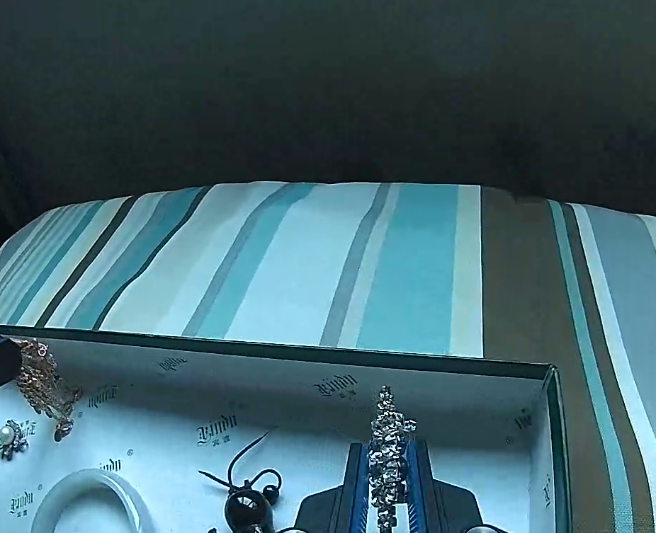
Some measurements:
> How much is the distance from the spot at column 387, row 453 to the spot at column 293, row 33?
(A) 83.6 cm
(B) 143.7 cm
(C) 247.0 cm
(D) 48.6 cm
D
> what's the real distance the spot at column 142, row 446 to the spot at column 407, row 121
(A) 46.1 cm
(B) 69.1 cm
A
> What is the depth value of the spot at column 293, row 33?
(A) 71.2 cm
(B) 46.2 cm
B
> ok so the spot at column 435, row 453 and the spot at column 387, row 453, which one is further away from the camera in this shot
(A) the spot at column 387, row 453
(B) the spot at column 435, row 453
B
